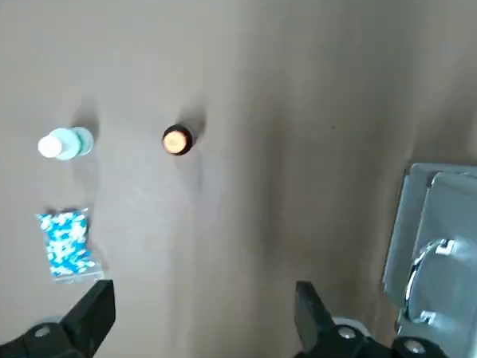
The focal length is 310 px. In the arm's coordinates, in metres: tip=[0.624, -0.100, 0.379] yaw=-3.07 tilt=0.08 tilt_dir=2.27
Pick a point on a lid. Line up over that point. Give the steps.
Lid: pixel (50, 145)
Going straight down, the gripper lands at: (211, 173)
Error right in the image ≈ -0.217 m
Error up in the image ≈ 0.056 m
Image right, in the arm's axes = (cos(yaw), sin(yaw)) = (cos(-3.07), sin(-3.07)) = (-0.997, -0.072)
Image up, in the arm's axes = (-sin(yaw), cos(yaw)) = (0.072, -0.997)
Move = error right · image right + error up · image up = -0.217 · (-0.997, -0.072) + 0.056 · (0.072, -0.997) = (0.220, -0.040) m
Target = tip + move = (0.624, -0.100) + (0.220, -0.040) = (0.844, -0.140) m
Distance to move = √(0.220² + (-0.040)²) = 0.224 m
Lined up to begin with (within 0.02 m)? 0.224 ≥ 0.02, so no
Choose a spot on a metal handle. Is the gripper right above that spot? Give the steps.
Metal handle: pixel (440, 245)
Going straight down, the gripper lands at: (211, 173)
Error right in the image ≈ 0.270 m
Error up in the image ≈ -0.060 m
Image right, in the arm's axes = (cos(yaw), sin(yaw)) = (cos(-3.07), sin(-3.07)) = (-0.997, -0.072)
Image up, in the arm's axes = (-sin(yaw), cos(yaw)) = (0.072, -0.997)
Move = error right · image right + error up · image up = 0.270 · (-0.997, -0.072) + (-0.060) · (0.072, -0.997) = (-0.274, 0.040) m
Target = tip + move = (0.624, -0.100) + (-0.274, 0.040) = (0.350, -0.060) m
Distance to move = √((-0.274)² + 0.040²) = 0.277 m
Lined up (within 0.02 m)? 0.277 ≥ 0.02, so no
